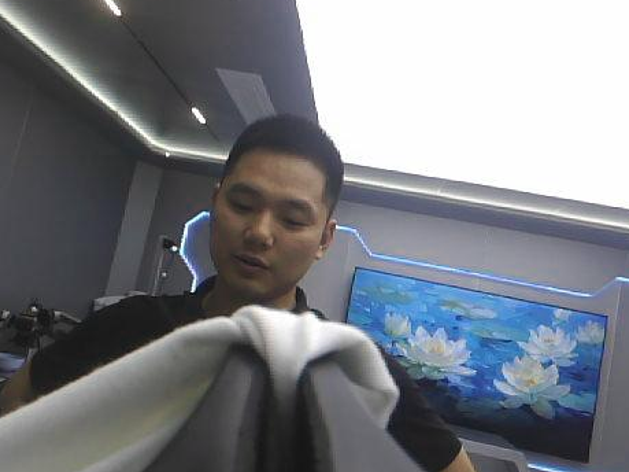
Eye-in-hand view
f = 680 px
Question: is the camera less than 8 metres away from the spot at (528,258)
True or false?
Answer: true

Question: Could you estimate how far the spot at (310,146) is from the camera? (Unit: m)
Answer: roughly 0.95 metres

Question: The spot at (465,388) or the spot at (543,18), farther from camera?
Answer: the spot at (465,388)

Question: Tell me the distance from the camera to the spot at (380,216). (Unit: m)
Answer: roughly 5.31 metres

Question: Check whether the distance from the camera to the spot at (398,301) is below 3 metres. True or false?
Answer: false

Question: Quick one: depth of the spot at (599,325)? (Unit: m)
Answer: roughly 4.88 metres

